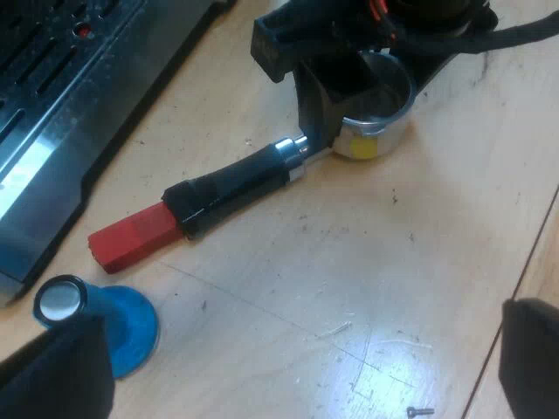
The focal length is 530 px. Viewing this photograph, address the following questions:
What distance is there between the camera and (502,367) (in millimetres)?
119

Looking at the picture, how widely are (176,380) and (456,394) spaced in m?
0.147

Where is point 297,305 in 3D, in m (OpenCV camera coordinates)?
(0.006, 0.047, 0.299)

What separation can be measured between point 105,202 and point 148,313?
0.278ft

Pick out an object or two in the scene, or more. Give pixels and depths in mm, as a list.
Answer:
- dark handle (223, 194): 301 mm
- wooden worktop (419, 262): 304 mm
- round metal basket (389, 118): 296 mm
- blue tamper (122, 323): 273 mm
- espresso machine (52, 113): 294 mm
- holder (262, 174): 306 mm

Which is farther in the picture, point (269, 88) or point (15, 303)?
point (269, 88)

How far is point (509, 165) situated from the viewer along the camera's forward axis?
325 mm

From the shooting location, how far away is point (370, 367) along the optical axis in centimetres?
28.3

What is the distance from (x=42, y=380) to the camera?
9.2 centimetres

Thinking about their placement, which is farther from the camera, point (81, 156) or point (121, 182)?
point (121, 182)

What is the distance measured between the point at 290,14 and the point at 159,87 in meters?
0.159

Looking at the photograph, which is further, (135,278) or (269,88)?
(269,88)

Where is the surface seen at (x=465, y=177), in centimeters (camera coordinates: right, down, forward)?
(10.9, -2.8, 32.4)

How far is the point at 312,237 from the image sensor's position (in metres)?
0.315

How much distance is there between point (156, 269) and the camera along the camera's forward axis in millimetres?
313

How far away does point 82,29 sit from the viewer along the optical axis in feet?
1.037

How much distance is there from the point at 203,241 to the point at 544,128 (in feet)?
0.731

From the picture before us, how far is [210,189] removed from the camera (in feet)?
0.987
